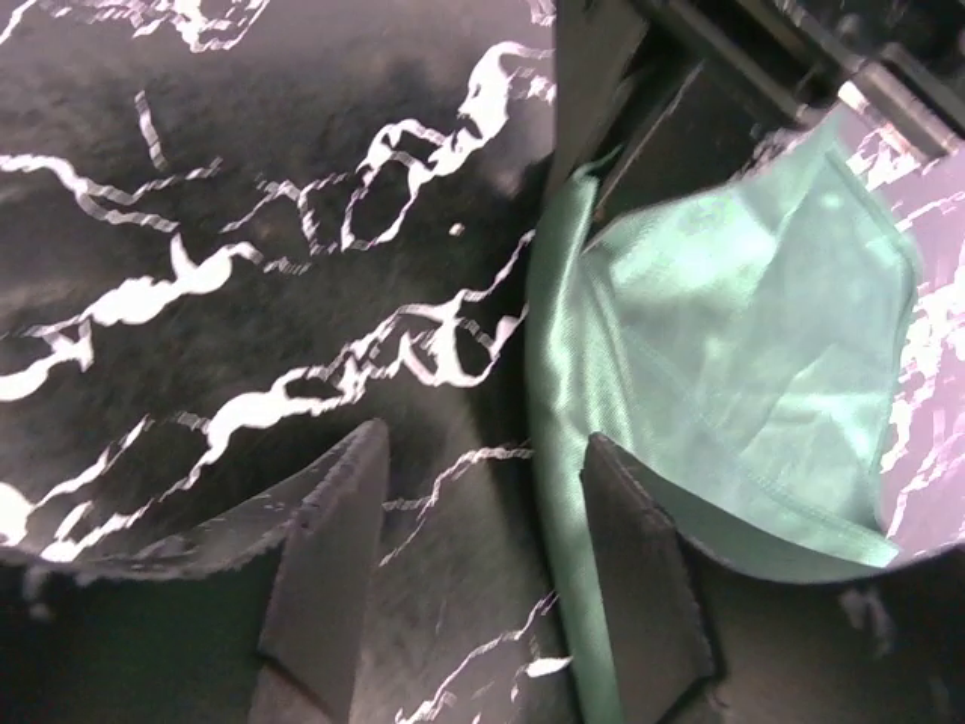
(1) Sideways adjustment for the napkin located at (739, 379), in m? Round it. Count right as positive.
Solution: 0.11
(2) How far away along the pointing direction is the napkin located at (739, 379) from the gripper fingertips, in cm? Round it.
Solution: 7
